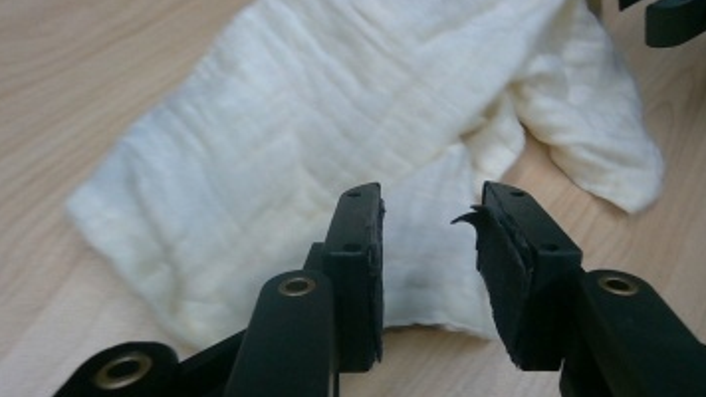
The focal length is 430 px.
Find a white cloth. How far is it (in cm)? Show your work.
Pixel: (357, 86)
Edges: (96, 173), (657, 150)
Apparent size = √((657 - 96)² + (173 - 150)²) = 561 px
Physical size ≈ 23.8 cm
Depth = focal length · physical size / apparent size = 430 · 23.8 / 561 = 18.2 cm
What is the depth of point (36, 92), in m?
0.170
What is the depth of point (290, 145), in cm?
17.9
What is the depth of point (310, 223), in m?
0.166
